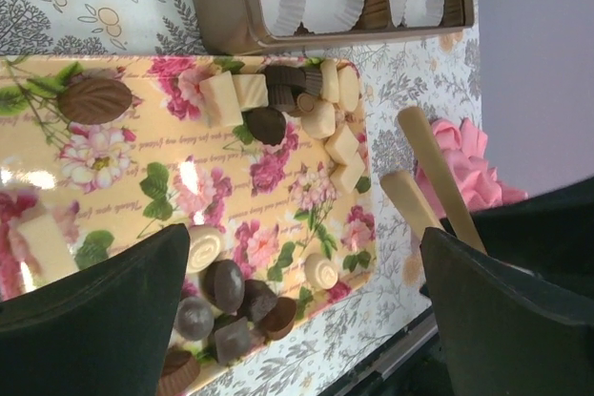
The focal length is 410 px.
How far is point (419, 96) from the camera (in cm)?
49.3
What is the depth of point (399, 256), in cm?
47.6
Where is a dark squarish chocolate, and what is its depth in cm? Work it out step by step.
Location: (258, 294)
Edges: (242, 312), (268, 286)
Span in the image = √((268 - 242)² + (312 - 286)²) = 37 px
Physical span ≈ 2.6 cm
Distance from the camera = focal length · physical span / span in the image = 410 · 2.6 / 37 = 28.8 cm
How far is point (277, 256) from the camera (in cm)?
33.2
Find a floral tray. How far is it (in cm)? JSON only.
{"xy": [104, 172], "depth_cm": 23.2}
